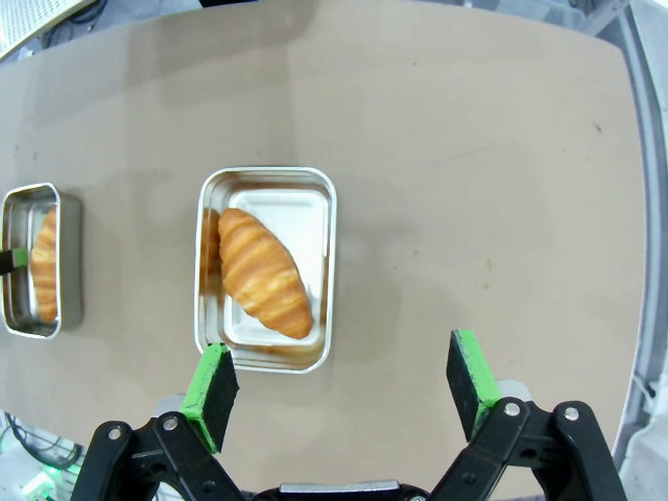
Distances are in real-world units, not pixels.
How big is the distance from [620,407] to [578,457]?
18.35 inches

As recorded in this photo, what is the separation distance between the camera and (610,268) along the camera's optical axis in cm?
37.0

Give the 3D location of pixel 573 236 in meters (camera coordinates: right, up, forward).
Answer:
(0.272, 0.025, 0.373)

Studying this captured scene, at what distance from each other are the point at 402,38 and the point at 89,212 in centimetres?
43.0

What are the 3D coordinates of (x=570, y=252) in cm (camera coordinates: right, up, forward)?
(26.8, 0.7, 37.3)

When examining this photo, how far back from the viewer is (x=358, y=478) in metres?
0.388

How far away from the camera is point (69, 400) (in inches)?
16.02

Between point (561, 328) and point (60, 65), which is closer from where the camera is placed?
point (561, 328)

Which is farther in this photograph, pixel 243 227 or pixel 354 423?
pixel 354 423

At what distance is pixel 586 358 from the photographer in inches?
14.66

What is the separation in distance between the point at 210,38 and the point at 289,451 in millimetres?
498

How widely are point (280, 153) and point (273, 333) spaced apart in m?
0.189

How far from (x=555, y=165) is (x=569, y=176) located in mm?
22

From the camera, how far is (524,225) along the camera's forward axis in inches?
14.79

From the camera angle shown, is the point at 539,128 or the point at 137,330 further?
the point at 137,330

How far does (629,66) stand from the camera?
543mm

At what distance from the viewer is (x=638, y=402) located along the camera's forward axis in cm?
76.1

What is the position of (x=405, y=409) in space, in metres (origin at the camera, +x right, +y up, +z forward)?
(0.077, -0.164, 0.384)

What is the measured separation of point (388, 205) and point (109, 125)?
1.173ft

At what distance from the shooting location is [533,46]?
37.1 centimetres

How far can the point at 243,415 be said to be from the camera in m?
0.394
